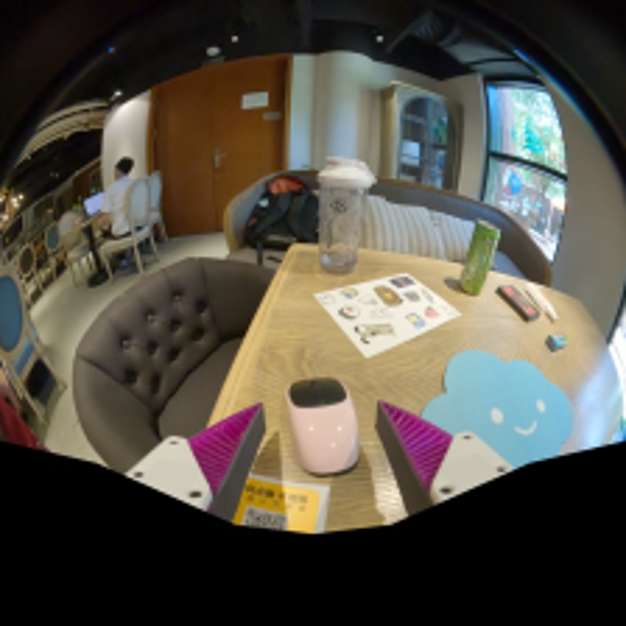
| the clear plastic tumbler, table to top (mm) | 207 |
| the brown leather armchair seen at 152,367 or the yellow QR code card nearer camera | yellow QR code card |
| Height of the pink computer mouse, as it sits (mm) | 32 |
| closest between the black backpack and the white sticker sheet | white sticker sheet |
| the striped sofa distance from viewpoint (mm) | 1153 |
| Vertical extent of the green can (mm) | 147 |
